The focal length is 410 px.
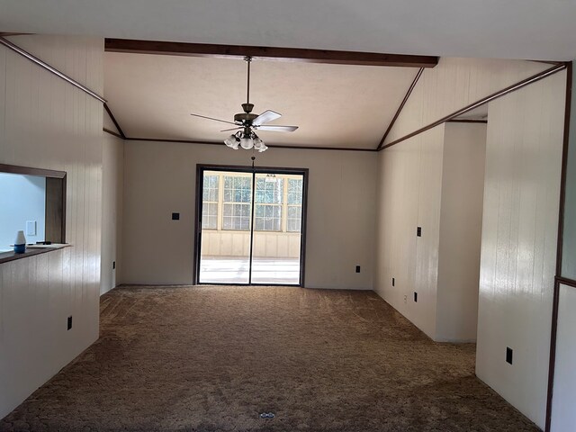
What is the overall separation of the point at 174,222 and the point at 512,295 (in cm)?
527

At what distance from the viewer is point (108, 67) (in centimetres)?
496

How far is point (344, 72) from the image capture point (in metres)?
4.93

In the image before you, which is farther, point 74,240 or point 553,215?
point 74,240

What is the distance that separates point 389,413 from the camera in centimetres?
285

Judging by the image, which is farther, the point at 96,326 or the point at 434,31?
the point at 96,326

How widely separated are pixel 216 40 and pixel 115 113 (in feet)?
13.9

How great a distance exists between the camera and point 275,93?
5.39 meters

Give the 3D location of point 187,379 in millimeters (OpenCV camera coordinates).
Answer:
(-810, 1319, 3307)

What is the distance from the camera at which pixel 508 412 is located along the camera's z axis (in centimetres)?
292

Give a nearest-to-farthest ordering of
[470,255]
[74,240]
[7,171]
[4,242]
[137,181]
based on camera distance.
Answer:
[7,171] < [4,242] < [74,240] < [470,255] < [137,181]

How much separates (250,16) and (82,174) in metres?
2.42

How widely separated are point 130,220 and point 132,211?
0.14 m

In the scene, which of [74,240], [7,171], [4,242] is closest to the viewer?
[7,171]

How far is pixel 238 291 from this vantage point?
6.61m

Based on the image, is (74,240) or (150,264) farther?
(150,264)

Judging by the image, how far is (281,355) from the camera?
3.87 meters

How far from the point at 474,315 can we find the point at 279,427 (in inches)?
108

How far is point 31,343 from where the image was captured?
9.67 feet

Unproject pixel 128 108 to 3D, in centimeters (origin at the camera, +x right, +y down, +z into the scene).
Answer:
(-229, -154, 587)

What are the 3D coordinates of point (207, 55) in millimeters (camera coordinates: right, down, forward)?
(-835, -1666, 4246)

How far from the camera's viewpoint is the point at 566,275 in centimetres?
253

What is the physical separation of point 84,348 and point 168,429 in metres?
1.73
